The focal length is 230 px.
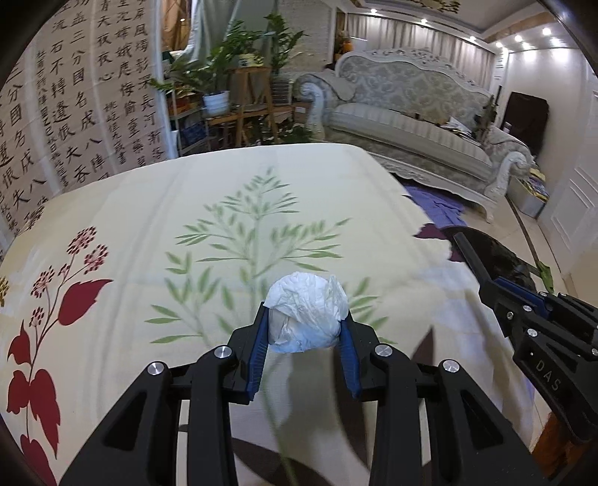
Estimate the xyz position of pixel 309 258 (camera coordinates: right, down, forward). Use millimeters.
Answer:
(6, 6, 196)

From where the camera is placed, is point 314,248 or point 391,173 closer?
point 314,248

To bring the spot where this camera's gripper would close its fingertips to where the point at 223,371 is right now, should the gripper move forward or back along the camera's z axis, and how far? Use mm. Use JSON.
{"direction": "back", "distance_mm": 64}

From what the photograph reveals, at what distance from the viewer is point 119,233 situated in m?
0.208

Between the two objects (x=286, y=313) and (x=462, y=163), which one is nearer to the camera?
(x=286, y=313)

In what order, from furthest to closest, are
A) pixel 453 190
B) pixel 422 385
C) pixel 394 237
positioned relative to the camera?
pixel 453 190 → pixel 394 237 → pixel 422 385

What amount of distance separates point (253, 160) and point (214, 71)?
112.0 cm

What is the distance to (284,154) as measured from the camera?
1.142 ft

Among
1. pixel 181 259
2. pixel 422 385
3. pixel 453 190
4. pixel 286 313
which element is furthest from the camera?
pixel 453 190

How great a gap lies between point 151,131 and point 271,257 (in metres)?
1.079

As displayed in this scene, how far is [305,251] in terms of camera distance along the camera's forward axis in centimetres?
20.2

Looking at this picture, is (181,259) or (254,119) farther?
(254,119)

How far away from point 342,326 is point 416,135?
159.6 cm

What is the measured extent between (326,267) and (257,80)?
4.687 feet

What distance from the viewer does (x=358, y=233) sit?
8.65 inches

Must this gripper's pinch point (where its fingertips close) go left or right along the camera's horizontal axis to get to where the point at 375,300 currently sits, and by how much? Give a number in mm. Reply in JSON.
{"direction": "right", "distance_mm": 57}

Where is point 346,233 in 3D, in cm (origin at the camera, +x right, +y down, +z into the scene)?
(4.3, -1.8, 22.0)

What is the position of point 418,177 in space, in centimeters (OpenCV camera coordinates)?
(84.3, -53.9, 145.0)

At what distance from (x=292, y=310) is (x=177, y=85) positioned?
1473 mm

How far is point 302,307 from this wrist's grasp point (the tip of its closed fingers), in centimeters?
3.5

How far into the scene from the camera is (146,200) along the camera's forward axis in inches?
9.94

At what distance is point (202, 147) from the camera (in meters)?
1.370

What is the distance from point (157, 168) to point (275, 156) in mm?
211

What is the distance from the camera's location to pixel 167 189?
27.1 cm

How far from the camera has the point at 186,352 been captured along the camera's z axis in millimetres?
131

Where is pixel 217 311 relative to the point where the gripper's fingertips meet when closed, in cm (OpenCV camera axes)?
(-6.1, 0.9, 2.5)

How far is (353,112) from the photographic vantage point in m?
1.369
